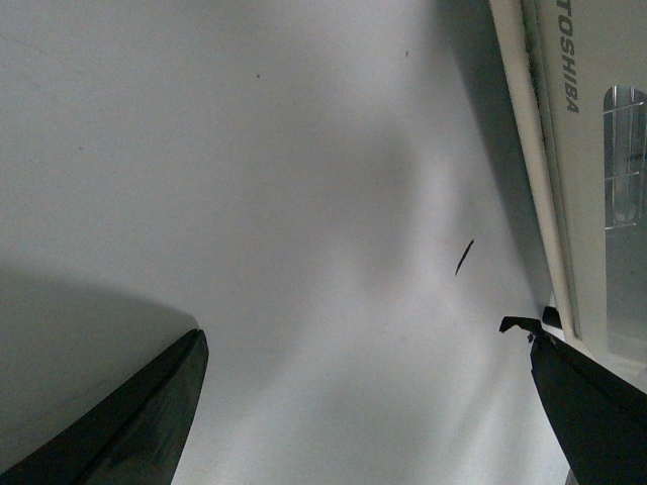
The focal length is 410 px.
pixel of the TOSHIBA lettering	(568,60)
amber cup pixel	No amber cup visible.
